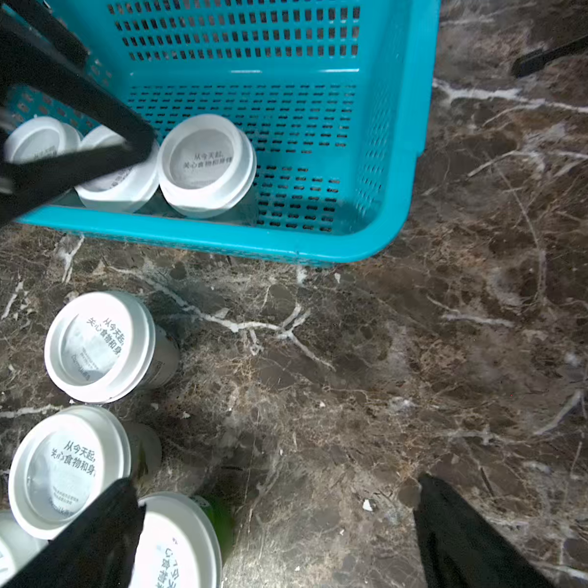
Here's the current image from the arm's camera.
In the wrist view, the vertical jog that puts the tool tip in line with the turquoise basket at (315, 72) is thirteen centimetres up.
The arm's lateral step to align the jaws with the turquoise basket is four centimetres right.
In this image, the cup at (110, 354) sits on the gripper's left.
